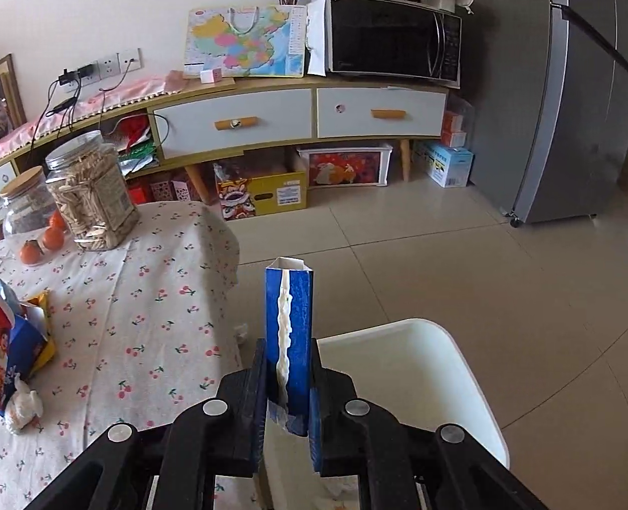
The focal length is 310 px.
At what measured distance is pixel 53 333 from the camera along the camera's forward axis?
24.7 cm

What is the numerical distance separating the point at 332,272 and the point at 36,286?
2.140 ft

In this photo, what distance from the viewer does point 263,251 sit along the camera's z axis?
84.8cm

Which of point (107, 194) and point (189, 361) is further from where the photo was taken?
point (107, 194)

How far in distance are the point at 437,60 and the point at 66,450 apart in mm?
1189

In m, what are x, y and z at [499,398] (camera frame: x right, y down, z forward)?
(0.396, 0.289, 0.509)

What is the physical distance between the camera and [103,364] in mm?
228

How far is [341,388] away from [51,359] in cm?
31.9

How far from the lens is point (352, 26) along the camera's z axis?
27.29 inches

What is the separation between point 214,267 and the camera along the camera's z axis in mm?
364

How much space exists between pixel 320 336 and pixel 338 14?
33.14 inches

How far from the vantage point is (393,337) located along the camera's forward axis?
0.34m

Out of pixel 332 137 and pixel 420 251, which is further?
pixel 332 137

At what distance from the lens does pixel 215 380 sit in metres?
0.23

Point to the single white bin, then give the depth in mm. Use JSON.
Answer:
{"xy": [429, 377], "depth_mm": 346}

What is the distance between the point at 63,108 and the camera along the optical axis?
681 millimetres

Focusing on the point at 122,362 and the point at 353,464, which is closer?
the point at 353,464

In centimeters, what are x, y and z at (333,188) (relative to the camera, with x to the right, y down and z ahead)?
(7.3, -24.5, 111.8)
